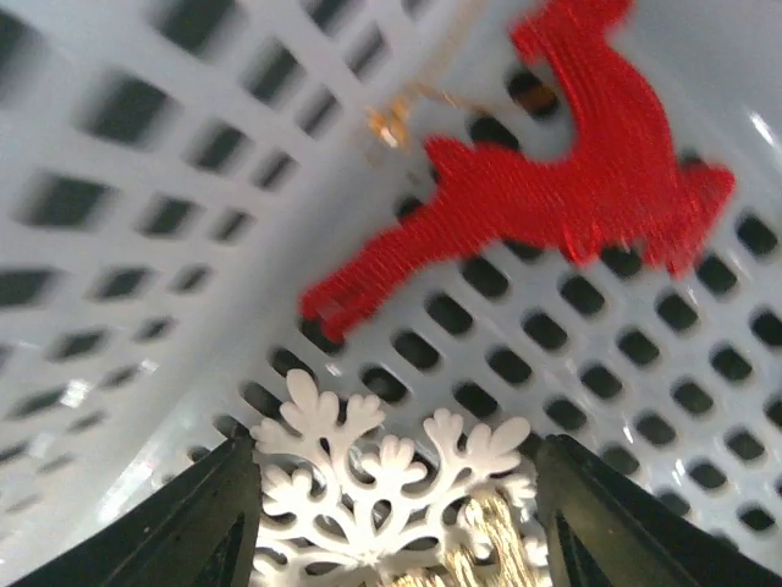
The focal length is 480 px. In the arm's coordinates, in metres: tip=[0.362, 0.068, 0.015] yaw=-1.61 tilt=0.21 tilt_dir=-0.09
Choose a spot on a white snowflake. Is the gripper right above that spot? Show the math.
White snowflake: at (385, 494)
Where the gripper would land: (400, 461)
Error right in the picture: about -0.003 m
Error up in the picture: about -0.007 m
Picture right, in the arm's axes = (cos(yaw), sin(yaw)) = (cos(-1.61), sin(-1.61)) = (-0.039, -0.999)
Picture up, in the arm's axes = (-sin(yaw), cos(yaw)) = (0.999, -0.039)
Move = error right * picture right + error up * picture up = -0.003 * (-0.039, -0.999) + (-0.007) * (0.999, -0.039) = (-0.007, 0.003) m
New position = tip + move = (0.362, 0.068) + (-0.007, 0.003) = (0.355, 0.071) m
Distance to move = sqrt((-0.007)^2 + 0.003^2) = 0.008 m
Lined up (within 0.02 m)? 0.008 < 0.02, so yes
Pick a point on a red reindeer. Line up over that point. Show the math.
Red reindeer: at (574, 197)
Where the gripper would land: (400, 461)
Error right in the picture: about 0.030 m
Error up in the picture: about 0.051 m
Picture right, in the arm's axes = (cos(yaw), sin(yaw)) = (cos(-1.61), sin(-1.61)) = (-0.039, -0.999)
Picture up, in the arm's axes = (-sin(yaw), cos(yaw)) = (0.999, -0.039)
Move = error right * picture right + error up * picture up = 0.030 * (-0.039, -0.999) + 0.051 * (0.999, -0.039) = (0.050, -0.032) m
New position = tip + move = (0.362, 0.068) + (0.050, -0.032) = (0.412, 0.036) m
Distance to move = sqrt(0.050^2 + (-0.032)^2) = 0.059 m
Lined up before the move (within 0.02 m)? 0.059 >= 0.02, so no
